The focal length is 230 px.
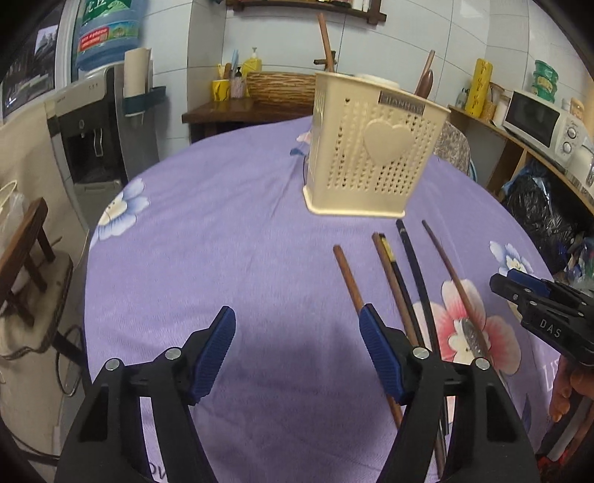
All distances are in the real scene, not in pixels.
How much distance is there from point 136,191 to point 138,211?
4.5 cm

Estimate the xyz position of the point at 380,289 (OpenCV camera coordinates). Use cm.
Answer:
(7.3, 3.6, 19.1)

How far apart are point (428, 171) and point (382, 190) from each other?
0.276m

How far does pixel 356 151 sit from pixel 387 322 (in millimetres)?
161

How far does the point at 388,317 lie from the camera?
172 mm

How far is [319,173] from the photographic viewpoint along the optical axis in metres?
0.226

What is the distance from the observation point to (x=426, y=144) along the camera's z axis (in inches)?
7.85

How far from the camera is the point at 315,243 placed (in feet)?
0.733

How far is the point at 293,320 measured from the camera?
16.3 cm

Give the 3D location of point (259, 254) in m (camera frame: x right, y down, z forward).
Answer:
(-0.035, 0.005, 0.204)

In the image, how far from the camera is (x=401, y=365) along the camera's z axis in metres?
0.069

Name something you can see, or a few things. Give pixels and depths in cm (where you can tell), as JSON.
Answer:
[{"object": "wooden stool", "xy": [25, 252]}, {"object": "microwave", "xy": [534, 119]}, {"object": "cream perforated utensil holder", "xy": [371, 148], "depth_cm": 20.2}, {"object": "water dispenser", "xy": [92, 122]}, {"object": "purple flowered tablecloth", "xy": [223, 242], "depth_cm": 21.0}, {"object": "metal spoon bowl", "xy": [473, 334], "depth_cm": 16.0}]

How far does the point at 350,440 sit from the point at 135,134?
37.42 inches

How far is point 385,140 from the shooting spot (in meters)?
0.195

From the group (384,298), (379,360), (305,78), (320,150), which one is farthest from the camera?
(305,78)

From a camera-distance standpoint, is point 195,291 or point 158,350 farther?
point 195,291

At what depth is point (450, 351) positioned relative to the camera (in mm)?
149

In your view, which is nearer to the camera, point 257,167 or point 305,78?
point 257,167
